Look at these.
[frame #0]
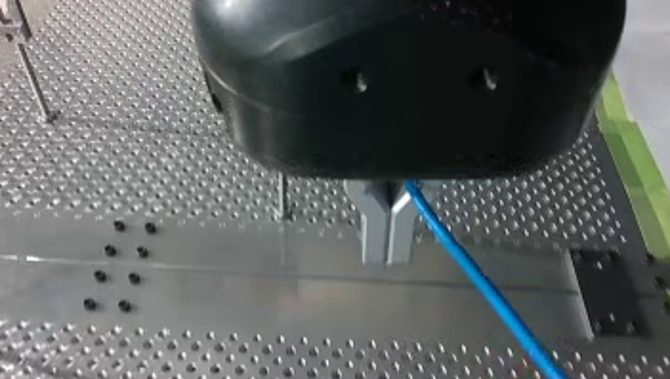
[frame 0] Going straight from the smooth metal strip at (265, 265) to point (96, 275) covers 15.4 cm.
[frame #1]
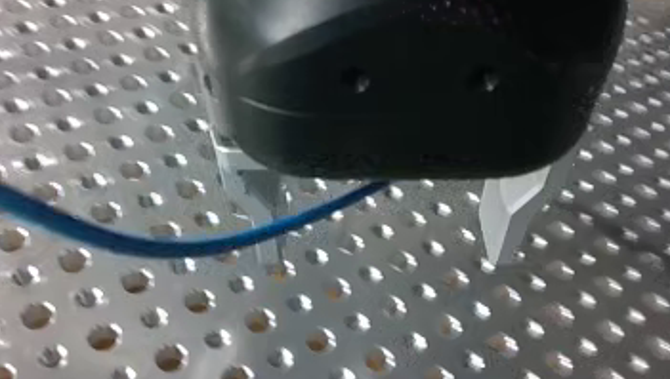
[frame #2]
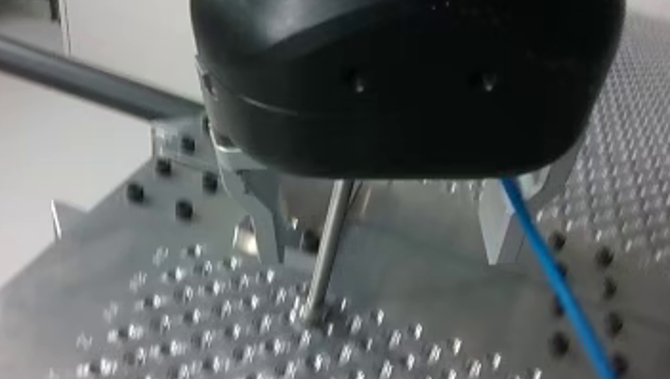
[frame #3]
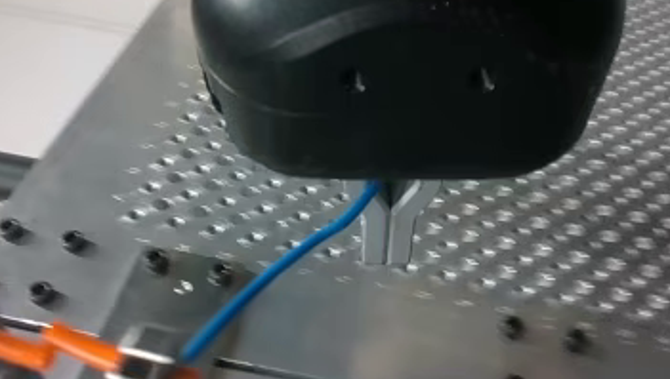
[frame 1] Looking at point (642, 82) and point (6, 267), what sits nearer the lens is point (6, 267).
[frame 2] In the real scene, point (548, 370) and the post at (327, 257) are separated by 12.6 cm, point to point.
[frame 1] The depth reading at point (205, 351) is 17.3 cm.
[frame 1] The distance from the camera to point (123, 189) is 20.1 cm.
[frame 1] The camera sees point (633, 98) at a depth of 30.2 cm.
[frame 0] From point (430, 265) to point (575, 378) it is 15.9 cm.
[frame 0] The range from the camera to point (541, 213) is 61.4 cm.
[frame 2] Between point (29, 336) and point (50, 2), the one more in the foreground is point (29, 336).
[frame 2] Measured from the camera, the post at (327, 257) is 26.4 cm away.
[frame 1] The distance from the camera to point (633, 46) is 33.3 cm.
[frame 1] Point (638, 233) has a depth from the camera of 24.2 cm.
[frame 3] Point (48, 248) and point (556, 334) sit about 24.8 cm from each other.
